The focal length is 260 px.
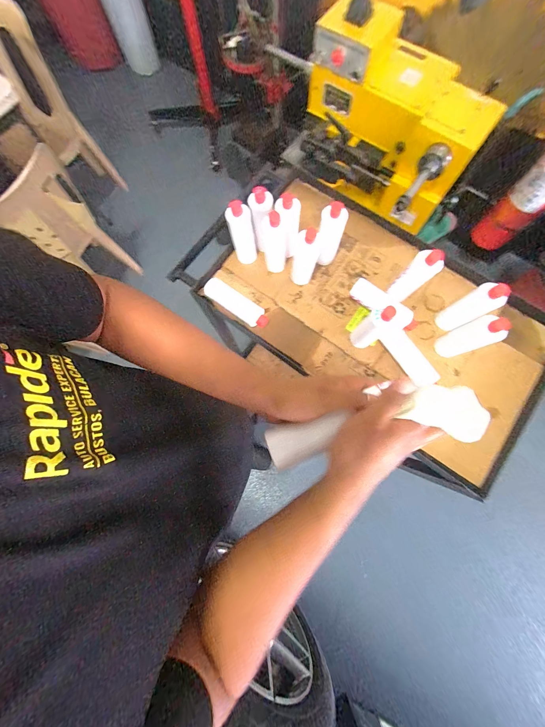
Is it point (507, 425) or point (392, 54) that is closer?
point (507, 425)

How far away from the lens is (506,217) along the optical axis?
1232 millimetres

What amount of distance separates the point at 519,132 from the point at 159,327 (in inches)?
62.11

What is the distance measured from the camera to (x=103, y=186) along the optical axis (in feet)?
5.888

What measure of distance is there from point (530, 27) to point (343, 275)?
4.126 ft

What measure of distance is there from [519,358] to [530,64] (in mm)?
1272

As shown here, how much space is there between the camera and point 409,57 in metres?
0.909

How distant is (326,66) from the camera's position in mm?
881

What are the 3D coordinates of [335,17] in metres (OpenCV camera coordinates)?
(0.198, -1.086, 0.828)

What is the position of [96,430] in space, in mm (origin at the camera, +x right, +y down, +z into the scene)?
(-129, 49, 193)

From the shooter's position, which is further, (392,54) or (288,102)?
(288,102)

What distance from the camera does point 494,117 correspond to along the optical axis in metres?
0.852

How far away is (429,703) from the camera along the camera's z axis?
0.999 metres

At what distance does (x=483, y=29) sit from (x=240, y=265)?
1.346 meters

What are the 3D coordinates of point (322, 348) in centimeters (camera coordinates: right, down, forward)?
(12.3, -3.7, 65.1)

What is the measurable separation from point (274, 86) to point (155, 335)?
1.947m

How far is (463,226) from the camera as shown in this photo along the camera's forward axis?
1385mm

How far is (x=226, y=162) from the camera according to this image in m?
1.852

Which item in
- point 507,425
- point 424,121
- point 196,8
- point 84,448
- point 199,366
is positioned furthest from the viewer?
point 196,8

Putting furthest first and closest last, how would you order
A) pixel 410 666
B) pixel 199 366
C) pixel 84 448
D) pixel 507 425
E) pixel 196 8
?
1. pixel 196 8
2. pixel 410 666
3. pixel 507 425
4. pixel 199 366
5. pixel 84 448

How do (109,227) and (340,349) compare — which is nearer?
(340,349)

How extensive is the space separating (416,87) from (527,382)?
3.309 feet

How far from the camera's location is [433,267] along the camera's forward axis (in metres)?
0.526
